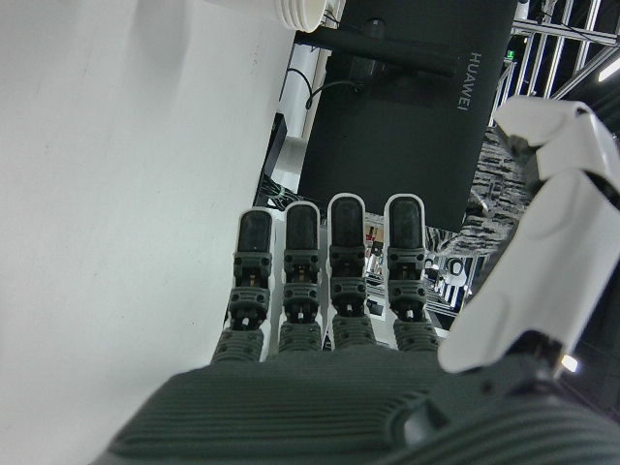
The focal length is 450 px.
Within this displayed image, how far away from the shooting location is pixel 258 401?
0.307 feet

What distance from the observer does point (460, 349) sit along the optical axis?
95 millimetres

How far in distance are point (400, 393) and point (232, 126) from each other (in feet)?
1.646

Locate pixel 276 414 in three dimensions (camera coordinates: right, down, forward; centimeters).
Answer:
(-0.7, 3.5, 8.9)

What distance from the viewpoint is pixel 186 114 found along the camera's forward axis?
0.443 metres

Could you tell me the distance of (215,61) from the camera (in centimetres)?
47.3

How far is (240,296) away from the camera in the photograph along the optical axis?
18.6cm

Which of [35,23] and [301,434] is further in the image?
[35,23]

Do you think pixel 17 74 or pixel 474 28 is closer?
pixel 17 74

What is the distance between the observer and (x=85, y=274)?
1.166 feet

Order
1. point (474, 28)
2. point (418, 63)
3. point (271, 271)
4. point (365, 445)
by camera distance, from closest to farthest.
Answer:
point (365, 445) → point (271, 271) → point (418, 63) → point (474, 28)

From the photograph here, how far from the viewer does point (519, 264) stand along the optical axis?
0.313ft

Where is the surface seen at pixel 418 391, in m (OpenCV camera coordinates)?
(0.022, 0.032, 0.092)

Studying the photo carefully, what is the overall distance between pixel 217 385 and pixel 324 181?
0.766 metres

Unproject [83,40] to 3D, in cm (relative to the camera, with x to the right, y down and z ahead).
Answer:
(-15.0, -12.9, 29.5)

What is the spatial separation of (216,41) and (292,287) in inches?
14.24

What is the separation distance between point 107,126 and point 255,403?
1.003ft

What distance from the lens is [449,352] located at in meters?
0.095

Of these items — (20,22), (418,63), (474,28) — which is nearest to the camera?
(20,22)

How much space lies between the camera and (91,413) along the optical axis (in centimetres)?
41.3

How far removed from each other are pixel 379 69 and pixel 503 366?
0.825m

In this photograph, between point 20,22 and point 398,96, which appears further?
point 398,96

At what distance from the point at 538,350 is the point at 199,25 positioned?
43.1 cm
